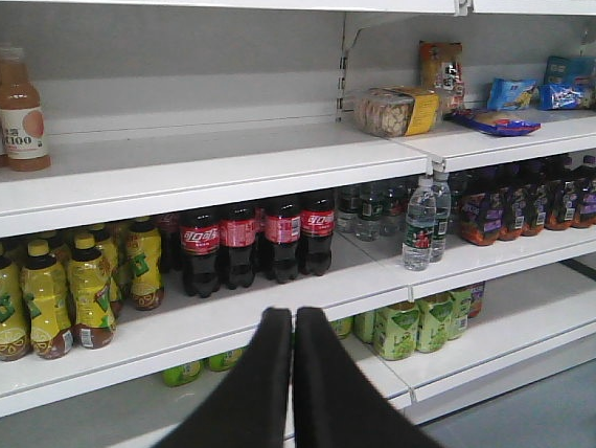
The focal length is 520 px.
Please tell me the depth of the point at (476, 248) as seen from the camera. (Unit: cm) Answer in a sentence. The z-distance from the camera to the point at (476, 248) is 132.9 cm.
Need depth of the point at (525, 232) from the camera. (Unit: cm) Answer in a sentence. The distance from the camera to the point at (525, 232) is 140.2 cm.
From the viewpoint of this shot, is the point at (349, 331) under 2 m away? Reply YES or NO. YES
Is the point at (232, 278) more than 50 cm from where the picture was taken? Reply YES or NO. YES
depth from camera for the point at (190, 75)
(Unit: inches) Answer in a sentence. The depth of the point at (190, 75) is 42.9 in.
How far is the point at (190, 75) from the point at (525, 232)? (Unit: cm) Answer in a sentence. The estimated distance from the point at (525, 232) to the point at (190, 75) is 95.2 cm.
